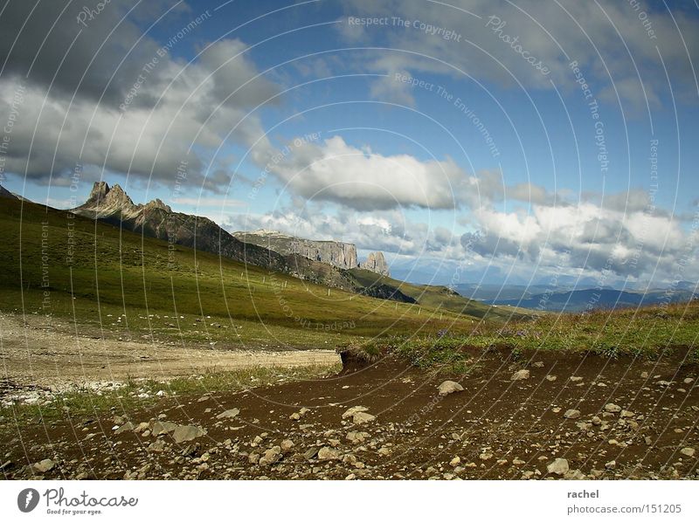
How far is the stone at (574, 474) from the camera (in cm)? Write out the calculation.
Edges: (563, 476), (584, 476)
True size ~ 34.9 cm
Size in pixels = 584 - 563 = 21 px
Focal length ~ 430 px
Distance = focal length * true size / size in pixels = 430 * 34.9 / 21 = 714.6 cm
